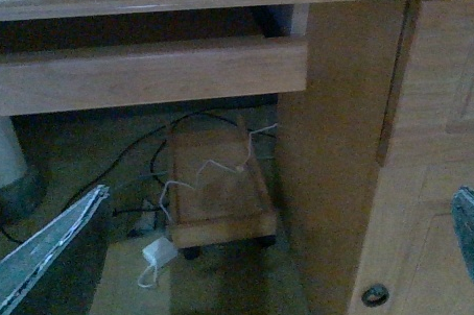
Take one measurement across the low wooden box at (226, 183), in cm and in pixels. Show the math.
Actual size ≈ 23.7 cm
Opposite edges: (170, 192), (263, 178)
Size in pixels = √((263 - 170)² + (192 - 178)²) = 94 px
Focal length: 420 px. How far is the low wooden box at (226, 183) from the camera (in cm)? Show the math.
Depth = focal length · actual size / size in pixels = 420 · 23.7 / 94 = 105.9 cm
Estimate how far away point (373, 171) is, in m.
0.49
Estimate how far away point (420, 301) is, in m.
0.62
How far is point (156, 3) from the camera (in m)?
0.30
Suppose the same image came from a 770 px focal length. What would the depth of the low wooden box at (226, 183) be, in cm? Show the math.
Depth = focal length · actual size / size in pixels = 770 · 23.7 / 94 = 194.1 cm
